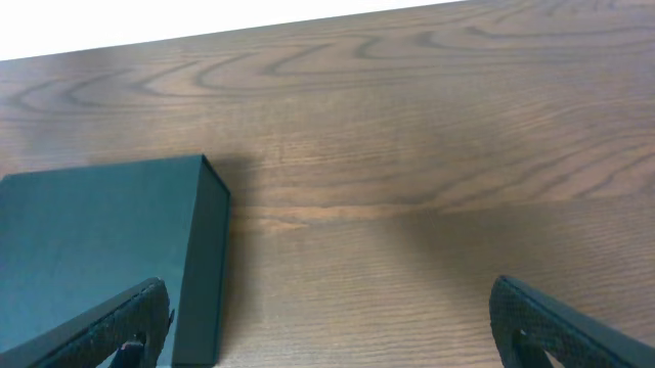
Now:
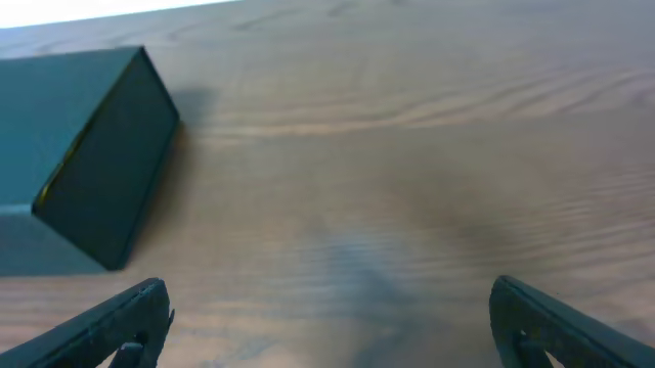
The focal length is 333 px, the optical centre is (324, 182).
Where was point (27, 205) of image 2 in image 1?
[163, 364]
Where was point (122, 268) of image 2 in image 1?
[216, 361]
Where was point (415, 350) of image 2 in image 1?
out of view
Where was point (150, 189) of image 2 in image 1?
[221, 278]
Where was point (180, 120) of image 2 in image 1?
[230, 195]
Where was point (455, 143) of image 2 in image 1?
[486, 230]
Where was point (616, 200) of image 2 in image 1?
[620, 295]
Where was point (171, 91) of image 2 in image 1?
[213, 157]
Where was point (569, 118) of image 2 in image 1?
[586, 202]
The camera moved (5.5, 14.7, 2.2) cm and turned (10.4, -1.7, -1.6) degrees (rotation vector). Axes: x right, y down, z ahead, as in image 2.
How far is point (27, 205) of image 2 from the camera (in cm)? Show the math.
Match in image 1: (163, 364)
Lens distortion: small
Without the rotation = (163, 364) rotated by (-10.4, 1.7, 1.6) degrees = (149, 443)
Disparity in y = 443 − 205 = 238 px
Pixels from centre = 443 − 182 = 261 px
Depth = (focal length × move down − pixels from centre × move ahead) / disparity = (333 × 14.7 − 261 × 2.2) / 238 = (4895.1 − 574.2) / 238 = 4320.9 / 238 = 18.2 cm
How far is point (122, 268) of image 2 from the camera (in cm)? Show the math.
Match in image 1: (216, 361)
Lens distortion: small
Without the rotation = (216, 361) rotated by (-10.4, 1.7, 1.6) degrees = (208, 442)
Disparity in y = 442 − 268 = 174 px
Pixels from centre = 442 − 182 = 260 px
Depth = (focal length × move down − pixels from centre × move ahead) / disparity = (333 × 14.7 − 260 × 2.2) / 174 = (4895.1 − 572) / 174 = 4323.1 / 174 = 24.8 cm
